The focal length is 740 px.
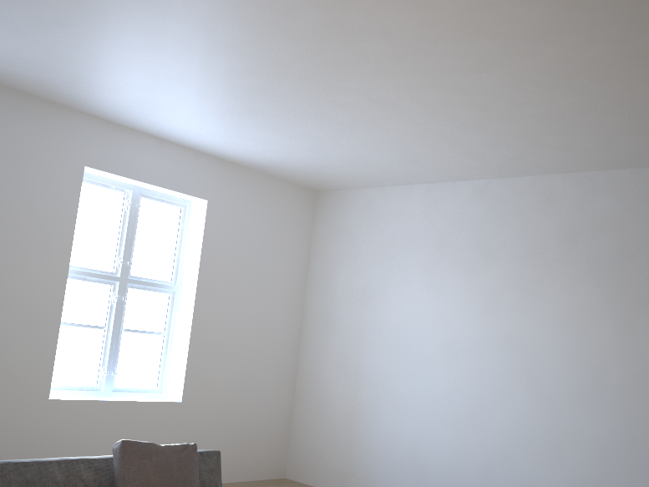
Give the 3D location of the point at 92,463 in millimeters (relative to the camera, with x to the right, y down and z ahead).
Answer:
(-939, 888, 2967)

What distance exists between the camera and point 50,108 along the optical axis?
524cm

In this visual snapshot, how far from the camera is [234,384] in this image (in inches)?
258

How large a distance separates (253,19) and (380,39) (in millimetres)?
624

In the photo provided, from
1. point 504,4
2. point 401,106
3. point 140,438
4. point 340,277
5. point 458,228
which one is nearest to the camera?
point 504,4

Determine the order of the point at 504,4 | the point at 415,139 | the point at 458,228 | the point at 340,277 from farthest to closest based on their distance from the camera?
the point at 340,277, the point at 458,228, the point at 415,139, the point at 504,4

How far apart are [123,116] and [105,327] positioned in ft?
5.53

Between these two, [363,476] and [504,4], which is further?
[363,476]

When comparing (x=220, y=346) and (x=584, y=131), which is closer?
(x=584, y=131)

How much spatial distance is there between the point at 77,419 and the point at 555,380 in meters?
3.52

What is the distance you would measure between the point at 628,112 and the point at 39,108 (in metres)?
3.86

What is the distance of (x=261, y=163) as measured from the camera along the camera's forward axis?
6439 mm

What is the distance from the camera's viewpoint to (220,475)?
3444 mm

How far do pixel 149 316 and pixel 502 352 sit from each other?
2882 millimetres

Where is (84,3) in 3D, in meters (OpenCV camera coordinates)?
(-1.16, -1.16, 3.54)

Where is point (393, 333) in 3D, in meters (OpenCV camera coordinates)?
(0.61, 0.79, 6.52)

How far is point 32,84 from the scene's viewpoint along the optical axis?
4881mm

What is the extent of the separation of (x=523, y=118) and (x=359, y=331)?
112 inches

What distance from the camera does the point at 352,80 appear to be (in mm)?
4213

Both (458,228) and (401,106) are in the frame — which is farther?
(458,228)

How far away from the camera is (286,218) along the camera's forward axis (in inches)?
279

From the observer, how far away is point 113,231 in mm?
5914

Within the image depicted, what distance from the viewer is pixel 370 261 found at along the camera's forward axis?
6821 millimetres
